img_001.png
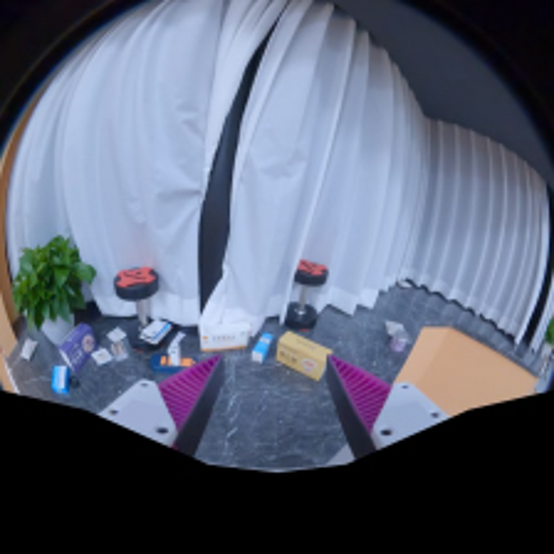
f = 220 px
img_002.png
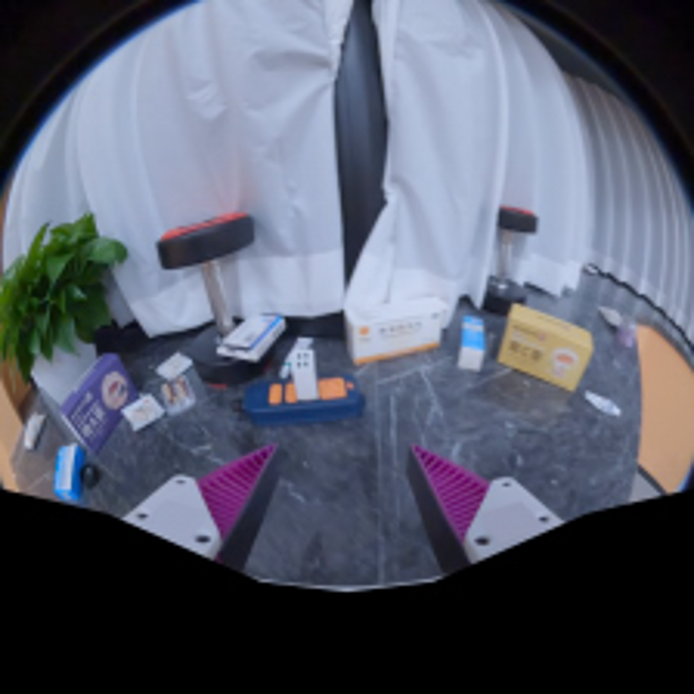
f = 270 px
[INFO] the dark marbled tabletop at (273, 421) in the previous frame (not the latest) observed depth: 49.3 cm.
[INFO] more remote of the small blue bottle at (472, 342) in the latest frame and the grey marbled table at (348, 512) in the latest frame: The small blue bottle.
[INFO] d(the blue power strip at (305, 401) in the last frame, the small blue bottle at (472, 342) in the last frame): 29.6 cm.
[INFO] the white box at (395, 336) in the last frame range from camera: 46.0 cm.
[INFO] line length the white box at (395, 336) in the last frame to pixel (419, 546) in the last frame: 33.4 cm.
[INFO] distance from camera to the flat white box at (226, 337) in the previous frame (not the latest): 72.2 cm.
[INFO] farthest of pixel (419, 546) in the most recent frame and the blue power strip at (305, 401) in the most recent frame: The blue power strip at (305, 401) in the most recent frame.
